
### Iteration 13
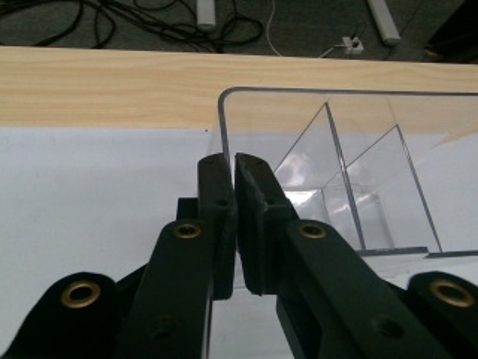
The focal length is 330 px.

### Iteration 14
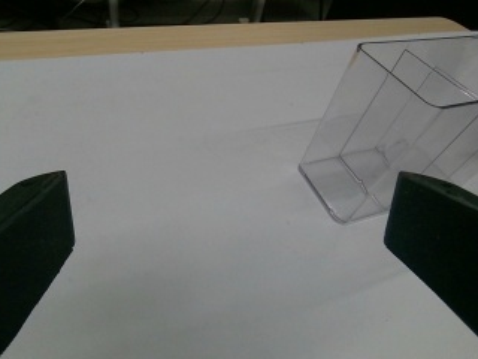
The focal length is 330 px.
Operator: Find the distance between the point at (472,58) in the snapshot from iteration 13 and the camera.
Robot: 49.0 in
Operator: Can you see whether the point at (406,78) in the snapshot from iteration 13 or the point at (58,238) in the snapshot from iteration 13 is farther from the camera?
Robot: the point at (406,78) in the snapshot from iteration 13
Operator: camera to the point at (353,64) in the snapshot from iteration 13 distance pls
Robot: 12.4 in
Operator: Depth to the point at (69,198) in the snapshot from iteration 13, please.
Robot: 7.5 in
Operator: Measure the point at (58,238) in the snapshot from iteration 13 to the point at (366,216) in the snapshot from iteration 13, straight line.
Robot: 7.7 in
